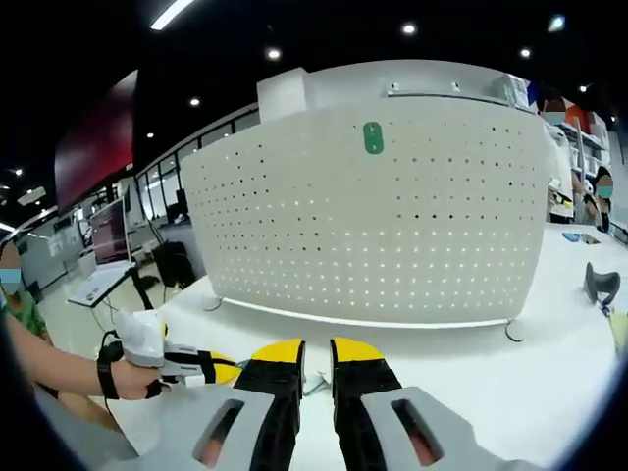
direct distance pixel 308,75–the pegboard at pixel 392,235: 3.041 m
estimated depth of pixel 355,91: 2.144 m
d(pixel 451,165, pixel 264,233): 0.322 m
